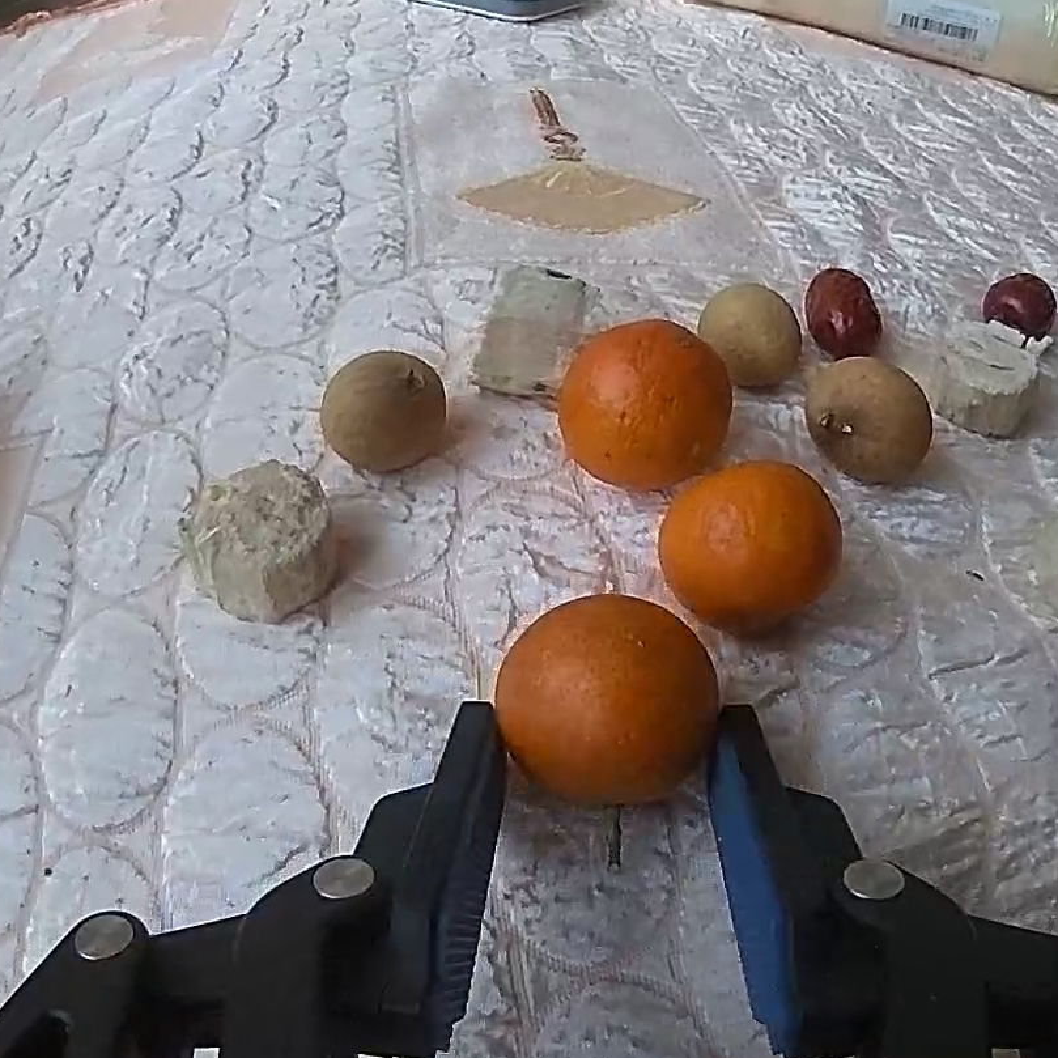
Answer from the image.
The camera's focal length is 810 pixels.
To grasp the orange near (608, 697), the gripper must open about 1.3 inches.
From the lens, the orange near (608, 697) is about 4.2 inches away.
